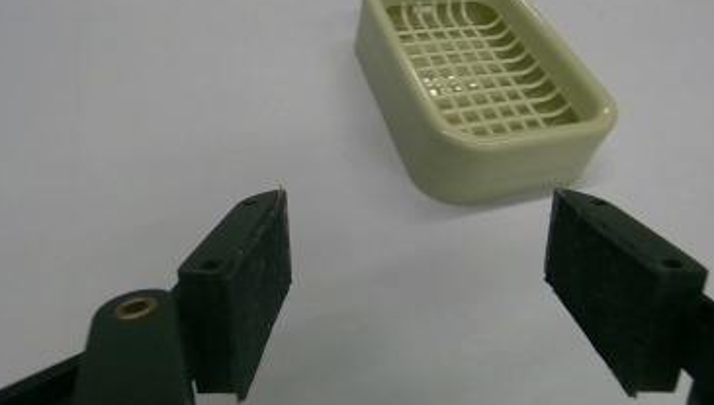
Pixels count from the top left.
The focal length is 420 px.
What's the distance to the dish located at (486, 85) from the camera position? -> about 200 millimetres
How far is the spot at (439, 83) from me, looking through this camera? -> about 192 millimetres
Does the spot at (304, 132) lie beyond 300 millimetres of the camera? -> no
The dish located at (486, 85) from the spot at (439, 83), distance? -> about 26 millimetres
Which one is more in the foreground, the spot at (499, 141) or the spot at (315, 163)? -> the spot at (499, 141)
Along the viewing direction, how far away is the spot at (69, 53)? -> about 205 millimetres
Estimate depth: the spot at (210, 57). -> about 212 millimetres
